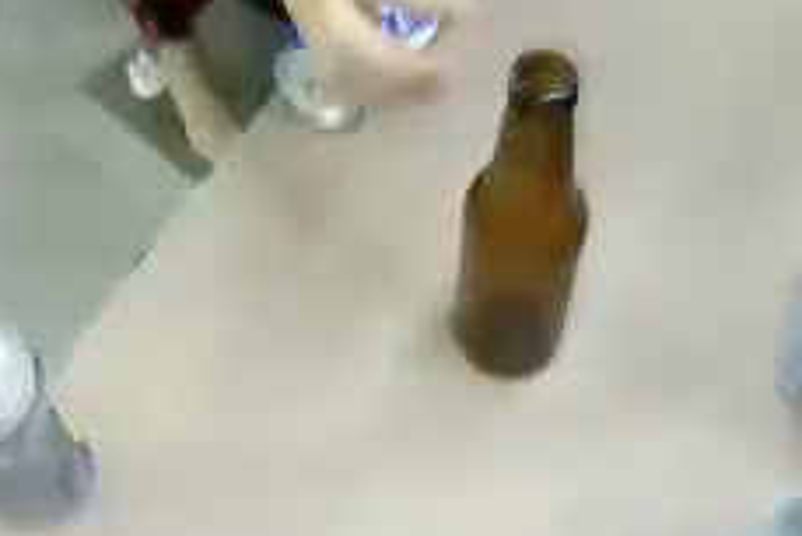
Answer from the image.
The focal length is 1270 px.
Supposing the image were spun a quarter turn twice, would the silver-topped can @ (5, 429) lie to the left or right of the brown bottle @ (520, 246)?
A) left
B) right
B) right
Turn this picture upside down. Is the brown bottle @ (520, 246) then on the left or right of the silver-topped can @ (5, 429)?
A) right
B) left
B) left
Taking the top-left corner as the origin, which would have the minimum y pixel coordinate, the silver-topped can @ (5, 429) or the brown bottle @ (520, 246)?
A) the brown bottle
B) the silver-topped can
A) the brown bottle
